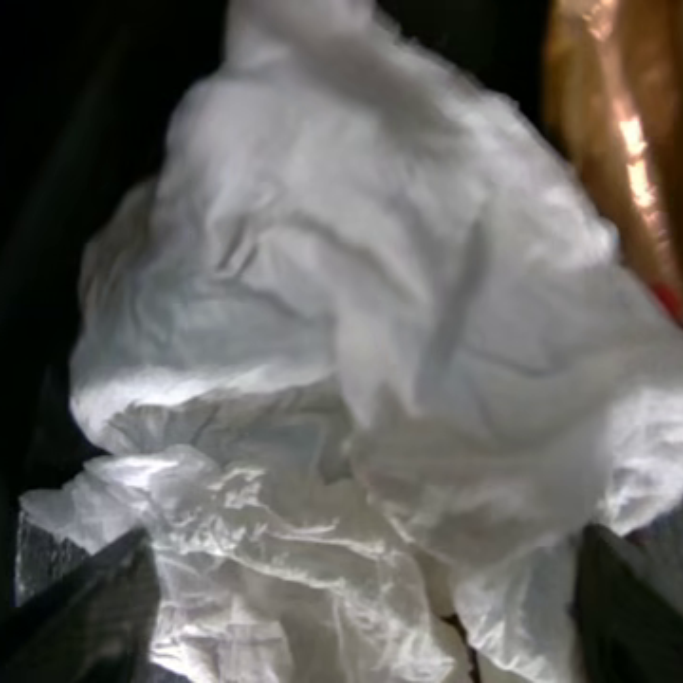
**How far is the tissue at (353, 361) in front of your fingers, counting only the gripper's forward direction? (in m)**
0.016 m

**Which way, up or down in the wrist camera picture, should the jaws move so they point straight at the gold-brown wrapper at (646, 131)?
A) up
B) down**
A) up

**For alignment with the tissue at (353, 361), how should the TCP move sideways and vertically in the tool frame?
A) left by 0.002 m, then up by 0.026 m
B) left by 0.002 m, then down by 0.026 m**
A) left by 0.002 m, then up by 0.026 m

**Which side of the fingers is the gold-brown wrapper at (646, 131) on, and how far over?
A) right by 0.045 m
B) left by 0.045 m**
A) right by 0.045 m

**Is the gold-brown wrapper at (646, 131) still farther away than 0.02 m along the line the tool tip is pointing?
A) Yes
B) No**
A) Yes

